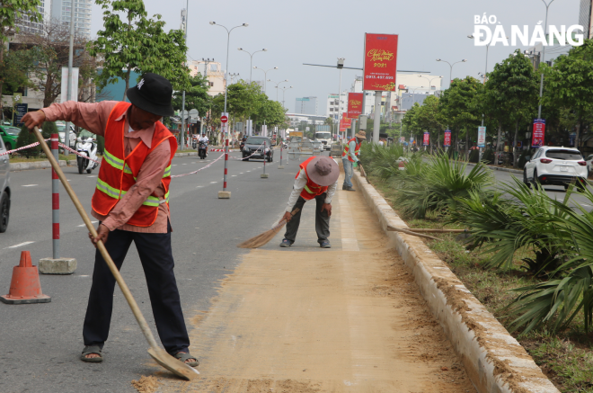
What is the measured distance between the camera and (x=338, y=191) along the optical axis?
20.4 metres

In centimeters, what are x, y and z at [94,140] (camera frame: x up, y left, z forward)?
(209, 757, 2491)

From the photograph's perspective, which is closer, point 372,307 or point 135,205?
point 135,205

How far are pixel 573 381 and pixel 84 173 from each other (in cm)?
2073

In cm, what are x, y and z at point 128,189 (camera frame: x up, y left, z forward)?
(4, 101, 398)

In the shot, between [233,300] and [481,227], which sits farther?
[481,227]

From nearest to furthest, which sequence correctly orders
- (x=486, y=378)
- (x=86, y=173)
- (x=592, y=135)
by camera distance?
(x=486, y=378), (x=86, y=173), (x=592, y=135)

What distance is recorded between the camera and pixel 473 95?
6266 cm

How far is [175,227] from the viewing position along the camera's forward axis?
10.7 m

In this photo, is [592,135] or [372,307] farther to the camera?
[592,135]

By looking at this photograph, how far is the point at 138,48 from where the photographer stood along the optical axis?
31.4 metres

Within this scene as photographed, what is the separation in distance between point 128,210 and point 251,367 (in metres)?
1.27

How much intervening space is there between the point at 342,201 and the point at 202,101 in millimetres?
53942

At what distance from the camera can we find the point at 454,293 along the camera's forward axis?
513cm

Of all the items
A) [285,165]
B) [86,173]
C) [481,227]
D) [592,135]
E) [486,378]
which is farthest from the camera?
[592,135]

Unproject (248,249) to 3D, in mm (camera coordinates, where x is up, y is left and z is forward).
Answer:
(-716, 649, 8953)

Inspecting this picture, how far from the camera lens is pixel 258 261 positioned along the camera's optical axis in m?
8.12

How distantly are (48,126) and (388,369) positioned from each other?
22972mm

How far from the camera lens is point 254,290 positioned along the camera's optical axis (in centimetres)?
646

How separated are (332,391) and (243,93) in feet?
246

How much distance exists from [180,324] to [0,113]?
159 feet

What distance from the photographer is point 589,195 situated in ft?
16.8

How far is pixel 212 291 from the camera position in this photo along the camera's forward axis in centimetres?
632
